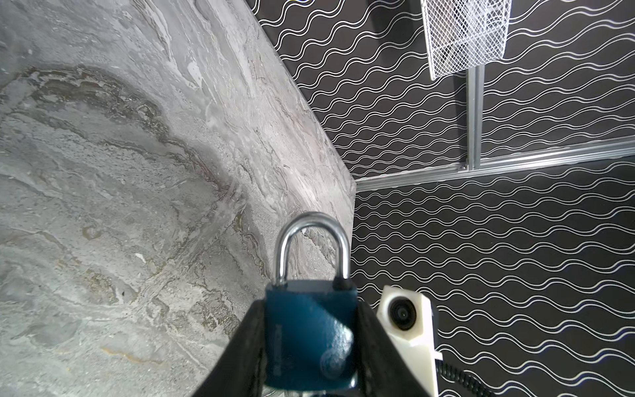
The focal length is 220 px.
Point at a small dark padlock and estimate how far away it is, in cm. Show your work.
Location: (309, 308)
Opposite edges: (265, 301), (357, 301)
Apparent size = 357 - 265 = 92 px
True size: about 3.5 cm
Distance = focal length * true size / apparent size = 220 * 3.5 / 92 = 8.4 cm
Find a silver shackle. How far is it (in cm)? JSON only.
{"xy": [307, 219], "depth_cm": 9.3}
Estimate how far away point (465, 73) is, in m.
0.524
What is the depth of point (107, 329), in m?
0.216
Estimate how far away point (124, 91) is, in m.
0.252
